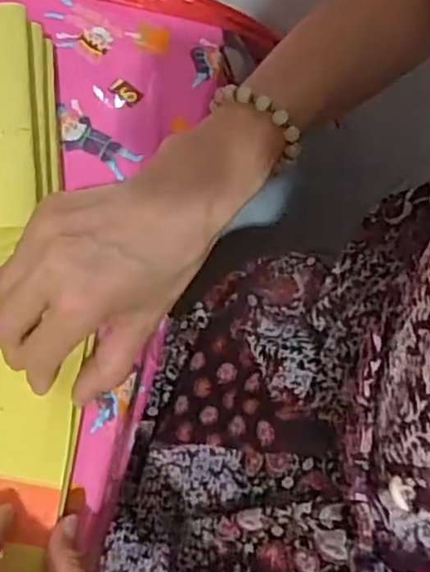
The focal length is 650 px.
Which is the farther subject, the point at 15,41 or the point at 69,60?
the point at 69,60

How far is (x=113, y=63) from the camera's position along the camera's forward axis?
1.504 feet

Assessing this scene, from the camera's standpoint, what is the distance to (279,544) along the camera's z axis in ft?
1.406

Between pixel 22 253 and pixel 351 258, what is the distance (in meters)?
0.210

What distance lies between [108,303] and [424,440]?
13.8 centimetres

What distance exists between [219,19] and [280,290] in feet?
0.703

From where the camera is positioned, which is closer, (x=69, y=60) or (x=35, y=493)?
(x=35, y=493)

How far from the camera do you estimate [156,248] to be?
0.305 meters

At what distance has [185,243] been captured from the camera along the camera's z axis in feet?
1.023

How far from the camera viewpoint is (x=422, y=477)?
284 mm

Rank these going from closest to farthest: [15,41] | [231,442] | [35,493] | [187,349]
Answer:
[35,493], [15,41], [231,442], [187,349]

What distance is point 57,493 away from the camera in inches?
13.29

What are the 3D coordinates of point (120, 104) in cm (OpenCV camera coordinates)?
(-6.8, -13.1, 45.1)

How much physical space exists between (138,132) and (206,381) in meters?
0.182

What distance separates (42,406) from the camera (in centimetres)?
34.8

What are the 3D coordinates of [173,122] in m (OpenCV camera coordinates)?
(-0.030, -0.117, 0.454)

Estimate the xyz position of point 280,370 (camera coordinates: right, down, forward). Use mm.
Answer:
(39, 51, 441)

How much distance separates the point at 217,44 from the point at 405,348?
0.955 feet

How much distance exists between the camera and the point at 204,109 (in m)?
0.462

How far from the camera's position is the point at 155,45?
472 mm

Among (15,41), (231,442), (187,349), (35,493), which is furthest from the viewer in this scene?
(187,349)

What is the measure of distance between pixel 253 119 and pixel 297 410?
189mm
